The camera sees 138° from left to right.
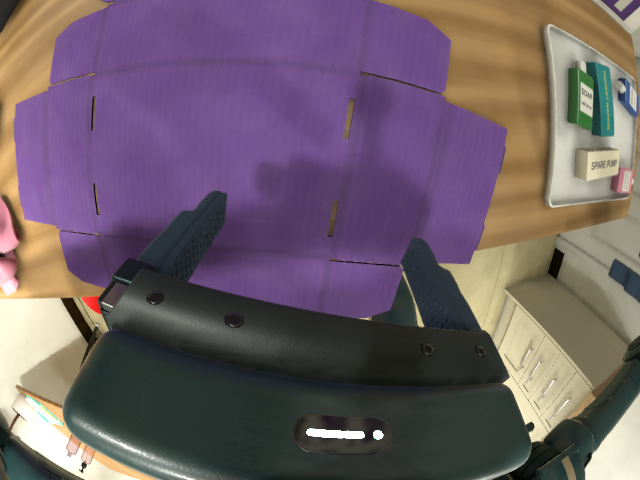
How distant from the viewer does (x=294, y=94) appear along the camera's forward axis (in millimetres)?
190

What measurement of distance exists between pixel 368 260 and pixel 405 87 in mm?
166

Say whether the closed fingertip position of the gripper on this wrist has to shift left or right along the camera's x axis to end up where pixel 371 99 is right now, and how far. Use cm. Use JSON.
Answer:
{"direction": "right", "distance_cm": 4.3}

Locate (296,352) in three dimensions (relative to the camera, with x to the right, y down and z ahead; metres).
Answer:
(-0.005, 0.025, 0.054)

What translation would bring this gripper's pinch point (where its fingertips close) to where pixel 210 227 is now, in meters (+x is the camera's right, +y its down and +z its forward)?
(-0.053, 0.000, -0.030)

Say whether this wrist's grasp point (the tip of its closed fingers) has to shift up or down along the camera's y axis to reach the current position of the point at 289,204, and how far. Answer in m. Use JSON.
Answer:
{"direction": "up", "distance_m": 0.025}

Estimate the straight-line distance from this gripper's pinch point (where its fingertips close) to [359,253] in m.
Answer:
0.11

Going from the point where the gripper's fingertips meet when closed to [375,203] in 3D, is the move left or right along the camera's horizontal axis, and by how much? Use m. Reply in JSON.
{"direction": "right", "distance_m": 0.050}

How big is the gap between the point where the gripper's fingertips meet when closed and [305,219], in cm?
8.4

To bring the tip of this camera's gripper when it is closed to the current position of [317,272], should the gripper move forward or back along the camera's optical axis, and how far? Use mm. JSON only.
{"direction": "forward", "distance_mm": 106}

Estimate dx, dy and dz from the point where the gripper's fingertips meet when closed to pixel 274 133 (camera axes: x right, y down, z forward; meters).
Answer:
(-0.037, -0.081, 0.050)

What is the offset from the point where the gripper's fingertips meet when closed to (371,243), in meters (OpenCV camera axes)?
(0.049, 0.009, 0.097)

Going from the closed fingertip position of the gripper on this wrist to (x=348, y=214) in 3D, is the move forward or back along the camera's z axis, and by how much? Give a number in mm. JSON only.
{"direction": "forward", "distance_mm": 84}

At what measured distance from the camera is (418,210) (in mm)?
240

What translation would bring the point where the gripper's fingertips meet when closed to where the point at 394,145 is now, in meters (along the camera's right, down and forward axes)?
(0.065, -0.076, 0.061)

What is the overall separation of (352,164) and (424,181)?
2.78 inches

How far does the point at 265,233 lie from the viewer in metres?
0.24

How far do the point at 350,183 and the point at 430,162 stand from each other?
78 mm

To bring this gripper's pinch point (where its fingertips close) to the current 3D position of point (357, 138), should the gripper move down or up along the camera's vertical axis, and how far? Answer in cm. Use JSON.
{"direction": "up", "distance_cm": 7.9}

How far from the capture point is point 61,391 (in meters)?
0.84
